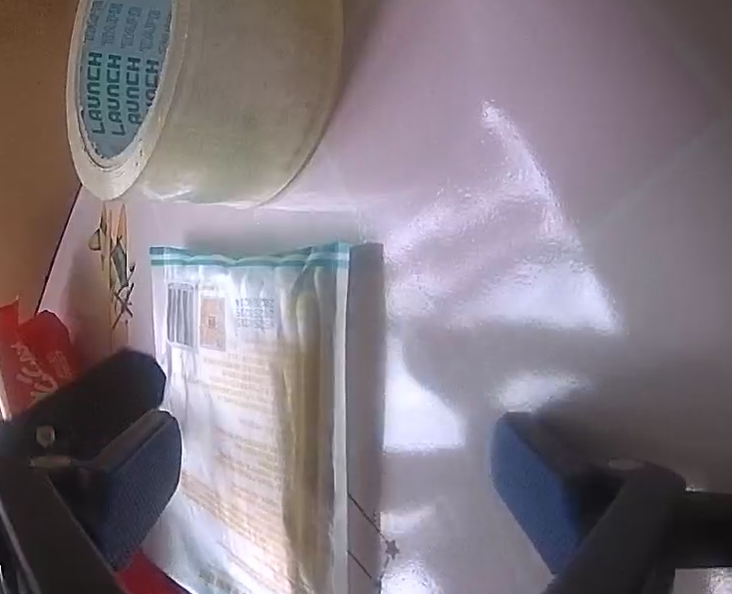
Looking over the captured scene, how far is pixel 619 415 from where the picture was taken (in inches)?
5.80

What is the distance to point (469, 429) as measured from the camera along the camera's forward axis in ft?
0.572

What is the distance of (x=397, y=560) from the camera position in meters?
0.190

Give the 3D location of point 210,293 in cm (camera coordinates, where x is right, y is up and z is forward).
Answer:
(-5.6, 0.1, 26.7)

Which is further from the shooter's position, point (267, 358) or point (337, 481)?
point (267, 358)

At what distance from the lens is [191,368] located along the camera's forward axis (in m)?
0.281

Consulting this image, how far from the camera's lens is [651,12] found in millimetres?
144

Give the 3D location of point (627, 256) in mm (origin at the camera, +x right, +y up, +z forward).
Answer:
(53, 8, 144)

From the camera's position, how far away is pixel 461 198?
17.6cm

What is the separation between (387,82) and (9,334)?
10.71 inches

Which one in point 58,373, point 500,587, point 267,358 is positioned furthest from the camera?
point 58,373

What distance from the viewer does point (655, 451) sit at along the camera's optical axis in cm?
14.1

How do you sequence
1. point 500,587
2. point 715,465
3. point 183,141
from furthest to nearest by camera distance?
1. point 183,141
2. point 500,587
3. point 715,465

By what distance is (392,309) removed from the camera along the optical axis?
0.640ft

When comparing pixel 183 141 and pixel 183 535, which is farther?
pixel 183 535

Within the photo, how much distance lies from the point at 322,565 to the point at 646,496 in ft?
0.469

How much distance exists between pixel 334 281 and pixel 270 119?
0.163 feet

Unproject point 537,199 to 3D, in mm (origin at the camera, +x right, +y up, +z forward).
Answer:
(37, 21, 159)

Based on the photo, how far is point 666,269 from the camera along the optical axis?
13.9 centimetres

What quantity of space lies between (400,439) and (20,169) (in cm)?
26.4

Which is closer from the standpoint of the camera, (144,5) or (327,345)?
(327,345)

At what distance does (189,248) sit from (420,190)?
0.128 m

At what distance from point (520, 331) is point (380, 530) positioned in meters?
0.070
